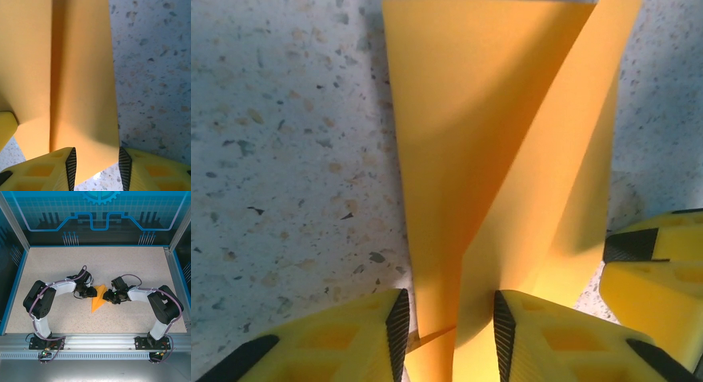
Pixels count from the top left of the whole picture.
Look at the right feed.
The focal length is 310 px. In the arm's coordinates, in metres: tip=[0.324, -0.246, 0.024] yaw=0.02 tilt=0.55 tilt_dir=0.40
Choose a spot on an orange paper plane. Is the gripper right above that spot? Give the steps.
Orange paper plane: pixel (495, 119)
Spot straight below the gripper: (432, 283)
Offset right in the image ≈ 0.022 m
Offset up in the image ≈ 0.053 m
Image right, in the arm's axes = (cos(yaw), sin(yaw)) = (cos(0.02), sin(0.02)) = (1.000, 0.020)
Image up, in the arm's axes = (-sin(yaw), cos(yaw)) = (-0.020, 1.000)
Move = offset right · image right + offset up · image up = 0.022 · (1.000, 0.020) + 0.053 · (-0.020, 1.000) = (0.021, 0.053) m
Target = tip + move = (0.324, -0.246) + (0.021, 0.053) = (0.345, -0.193) m
Distance to move = √(0.021² + 0.053²) = 0.057 m
Lined up (within 0.02 m)? 0.057 ≥ 0.02, so no
